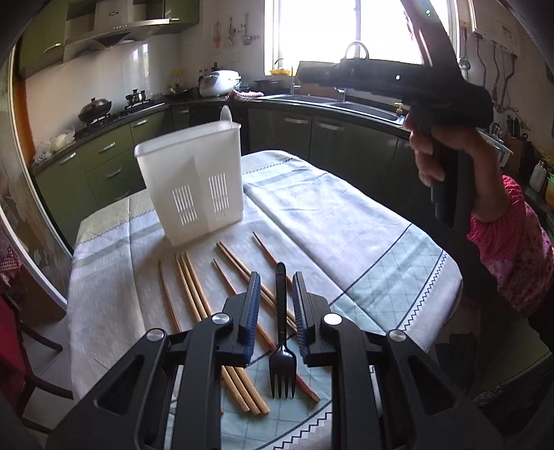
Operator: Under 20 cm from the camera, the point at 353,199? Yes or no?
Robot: No.
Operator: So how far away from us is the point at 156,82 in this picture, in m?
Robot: 1.581 m.
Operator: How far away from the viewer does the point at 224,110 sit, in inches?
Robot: 10.5 in.
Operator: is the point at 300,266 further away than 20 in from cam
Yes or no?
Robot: No.
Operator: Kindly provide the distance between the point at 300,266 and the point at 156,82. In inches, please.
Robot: 94.4 in.
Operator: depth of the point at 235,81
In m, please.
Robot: 1.366 m.
